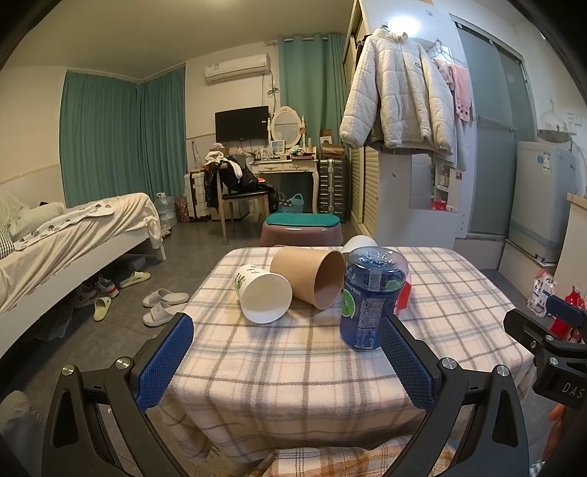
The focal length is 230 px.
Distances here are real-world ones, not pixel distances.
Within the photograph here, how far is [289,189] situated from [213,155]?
1.065 meters

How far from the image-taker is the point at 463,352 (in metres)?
0.198

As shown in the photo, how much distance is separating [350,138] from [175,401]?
1.085 meters

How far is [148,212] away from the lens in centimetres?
148.5

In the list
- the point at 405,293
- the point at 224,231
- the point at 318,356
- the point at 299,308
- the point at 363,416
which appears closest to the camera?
the point at 363,416

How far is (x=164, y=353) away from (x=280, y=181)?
2.696 meters

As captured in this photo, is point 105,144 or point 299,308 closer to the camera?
point 299,308

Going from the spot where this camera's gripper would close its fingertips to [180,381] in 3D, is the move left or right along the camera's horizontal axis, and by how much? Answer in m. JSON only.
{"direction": "left", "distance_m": 0.116}

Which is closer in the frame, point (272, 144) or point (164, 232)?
point (164, 232)

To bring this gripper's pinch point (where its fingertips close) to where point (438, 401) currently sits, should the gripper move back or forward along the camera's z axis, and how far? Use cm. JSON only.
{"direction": "back", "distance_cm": 8.6}

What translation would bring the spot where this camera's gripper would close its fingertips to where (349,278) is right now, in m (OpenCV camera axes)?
(0.066, -0.006, 0.097)

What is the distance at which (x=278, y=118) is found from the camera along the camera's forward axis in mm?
2439

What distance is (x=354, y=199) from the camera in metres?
2.336

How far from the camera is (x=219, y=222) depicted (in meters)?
2.706

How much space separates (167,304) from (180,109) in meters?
3.014

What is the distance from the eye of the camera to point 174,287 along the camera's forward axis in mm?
1345

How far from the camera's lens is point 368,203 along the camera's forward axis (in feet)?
5.871

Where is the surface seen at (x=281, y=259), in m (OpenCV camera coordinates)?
(-0.005, 0.013, 0.335)

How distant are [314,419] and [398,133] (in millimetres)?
1152

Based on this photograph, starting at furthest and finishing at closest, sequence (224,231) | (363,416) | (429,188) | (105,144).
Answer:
1. (105,144)
2. (224,231)
3. (429,188)
4. (363,416)

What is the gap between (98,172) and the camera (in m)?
2.176

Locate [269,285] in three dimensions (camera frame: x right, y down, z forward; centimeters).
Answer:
(-2.0, 4.4, 29.1)

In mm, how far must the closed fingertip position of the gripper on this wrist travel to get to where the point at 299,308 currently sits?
207

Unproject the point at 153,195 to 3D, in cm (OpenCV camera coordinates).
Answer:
(-218.5, -92.1, 322.4)

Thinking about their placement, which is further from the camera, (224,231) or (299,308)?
(224,231)

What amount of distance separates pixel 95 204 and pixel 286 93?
2.450 metres

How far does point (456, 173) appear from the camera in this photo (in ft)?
3.741
